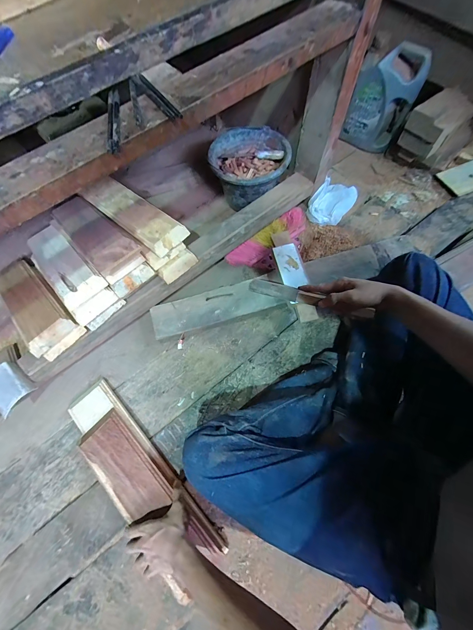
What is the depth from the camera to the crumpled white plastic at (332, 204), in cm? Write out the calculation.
Opposite edges: (344, 185), (315, 223)
Physical span across the line of sight ≈ 16.1 cm
Span in the image = √((344 - 315)² + (223 - 185)²) = 48 px
Focal length ≈ 270 px
Distance from the camera = focal length × physical span / span in the image = 270 × 16.1 / 48 = 90.6 cm
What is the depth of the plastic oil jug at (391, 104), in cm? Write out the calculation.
Opposite edges: (411, 42), (356, 148)
Physical span across the line of sight ≈ 39.9 cm
Span in the image = √((411 - 356)² + (148 - 42)²) = 119 px
Distance from the camera = focal length × physical span / span in the image = 270 × 39.9 / 119 = 90.5 cm
